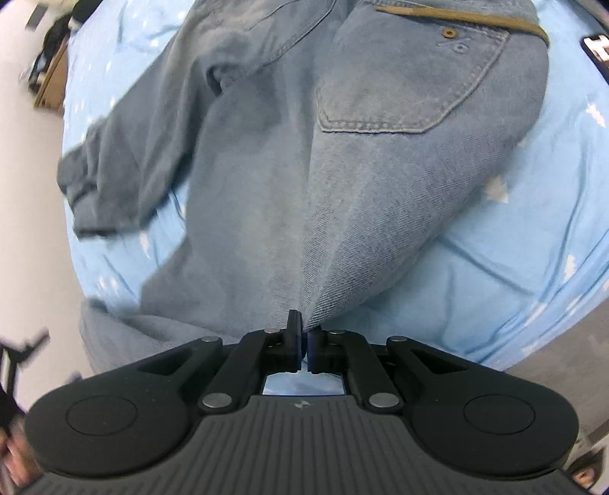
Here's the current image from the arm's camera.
The estimated depth of the spot at column 542, row 248 from the camera is 17.1 cm.
In this image, the depth of the spot at column 189, row 153 is roughly 31.2 cm.
The straight-line distance between the spot at column 507, row 315 and the spot at column 179, row 163 is 38.1 cm.
Ranking the spot at column 210, row 18 and the spot at column 507, row 315 by depth, the farther comes out as the spot at column 210, row 18.
The distance from the camera to the spot at column 145, row 101 is 34.8 cm.
